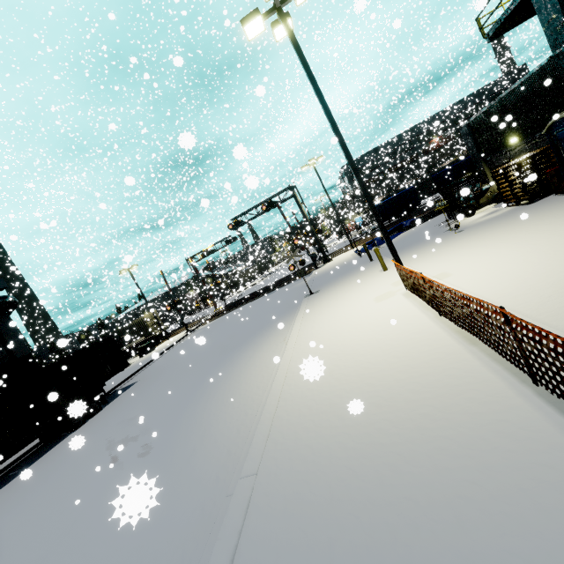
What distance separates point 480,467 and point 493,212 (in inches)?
616

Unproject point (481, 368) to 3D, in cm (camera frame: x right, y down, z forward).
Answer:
(301, 131, 425)

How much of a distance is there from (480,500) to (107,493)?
790cm

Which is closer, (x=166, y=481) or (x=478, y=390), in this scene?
(x=478, y=390)

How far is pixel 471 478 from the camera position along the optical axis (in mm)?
2857

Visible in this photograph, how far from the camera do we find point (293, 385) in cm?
674

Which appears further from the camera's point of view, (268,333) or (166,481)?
(268,333)

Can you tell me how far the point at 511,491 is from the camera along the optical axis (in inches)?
102

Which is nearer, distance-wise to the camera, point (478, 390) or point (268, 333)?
point (478, 390)

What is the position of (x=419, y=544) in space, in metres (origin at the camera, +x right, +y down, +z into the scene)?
(1.24, 2.38, 2.55)

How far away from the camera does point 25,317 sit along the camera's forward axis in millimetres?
18859

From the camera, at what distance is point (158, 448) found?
25.6 ft

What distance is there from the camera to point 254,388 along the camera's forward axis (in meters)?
8.48

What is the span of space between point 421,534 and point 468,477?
29.7 inches

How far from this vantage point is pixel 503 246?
920 cm

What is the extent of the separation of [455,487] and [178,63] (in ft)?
15.1

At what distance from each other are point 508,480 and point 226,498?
3.93 m

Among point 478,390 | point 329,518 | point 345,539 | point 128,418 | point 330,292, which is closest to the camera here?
point 345,539

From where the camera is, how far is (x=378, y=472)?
3438 millimetres

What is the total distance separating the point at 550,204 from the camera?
438 inches

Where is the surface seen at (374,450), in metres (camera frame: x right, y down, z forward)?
(1.24, 2.25, 3.77)

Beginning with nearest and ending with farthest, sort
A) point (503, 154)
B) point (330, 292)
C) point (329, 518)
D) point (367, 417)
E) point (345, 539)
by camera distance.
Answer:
1. point (345, 539)
2. point (329, 518)
3. point (367, 417)
4. point (330, 292)
5. point (503, 154)

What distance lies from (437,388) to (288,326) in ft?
30.8
